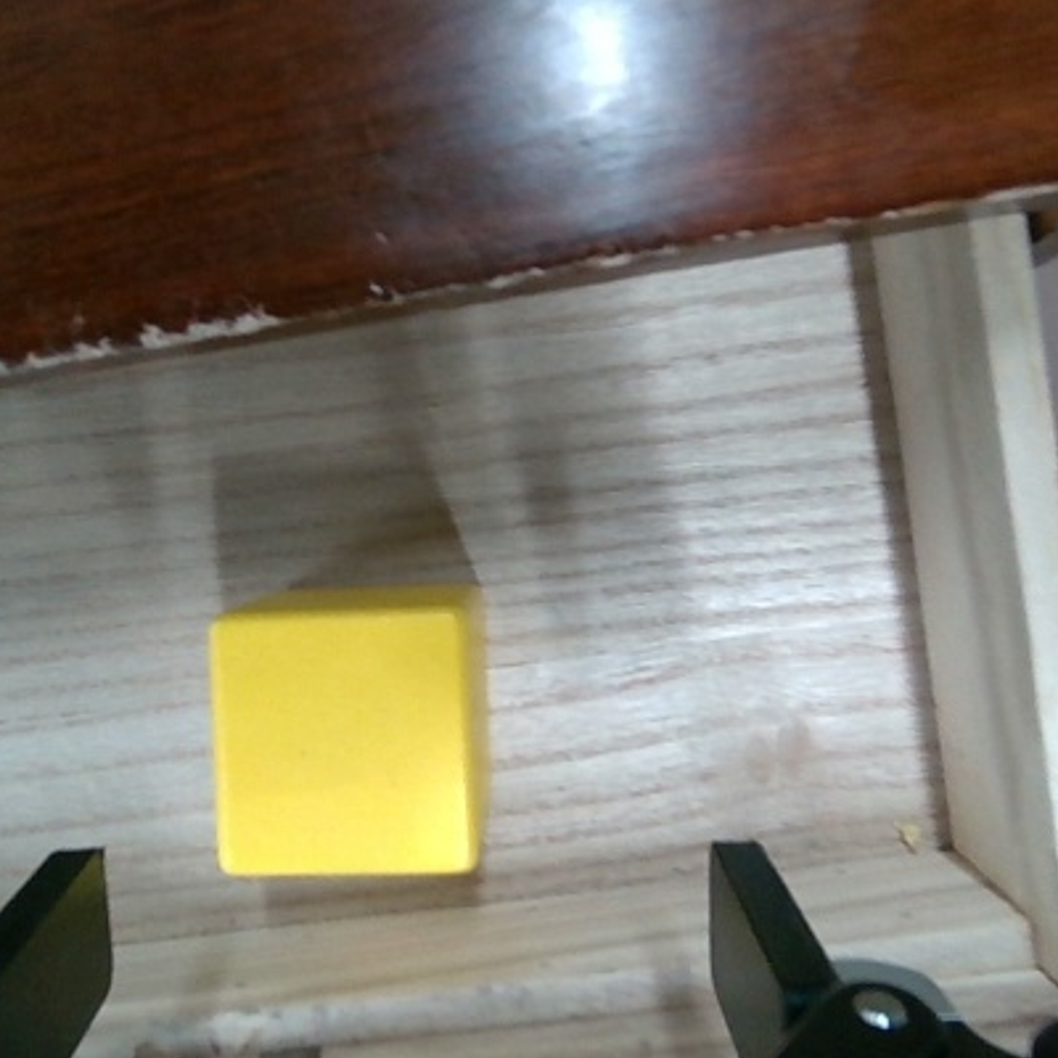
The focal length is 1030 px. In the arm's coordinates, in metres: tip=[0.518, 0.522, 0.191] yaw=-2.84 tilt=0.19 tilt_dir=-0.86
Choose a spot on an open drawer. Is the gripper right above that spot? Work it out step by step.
Open drawer: at (739, 514)
Going straight down, the gripper lands at: (428, 821)
Offset right in the image ≈ 0.067 m
Offset up in the image ≈ 0.057 m
Image right, in the arm's axes = (cos(yaw), sin(yaw)) = (cos(-2.84), sin(-2.84)) = (-0.955, -0.297)
Image up, in the arm's axes = (-sin(yaw), cos(yaw)) = (0.297, -0.955)
Move = offset right * image right + offset up * image up = 0.067 * (-0.955, -0.297) + 0.057 * (0.297, -0.955) = (-0.047, -0.074) m
Goal = tip + move = (0.518, 0.522) + (-0.047, -0.074) = (0.471, 0.448) m
Length of the move = sqrt((-0.047)^2 + (-0.074)^2) = 0.088 m
Lined up (within 0.02 m)? 0.088 >= 0.02, so no
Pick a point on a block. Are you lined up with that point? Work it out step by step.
Block: at (347, 733)
Going straight down, the gripper lands at: (428, 821)
Offset right in the image ≈ -0.015 m
Offset up in the image ≈ 0.016 m
Image right, in the arm's axes = (cos(yaw), sin(yaw)) = (cos(-2.84), sin(-2.84)) = (-0.955, -0.297)
Image up, in the arm's axes = (-sin(yaw), cos(yaw)) = (0.297, -0.955)
Move = offset right * image right + offset up * image up = -0.015 * (-0.955, -0.297) + 0.016 * (0.297, -0.955) = (0.019, -0.011) m
Goal = tip + move = (0.518, 0.522) + (0.019, -0.011) = (0.537, 0.511) m
Length of the move = sqrt(0.019^2 + (-0.011)^2) = 0.022 m
Lined up (within 0.02 m)? 0.022 >= 0.02, so no
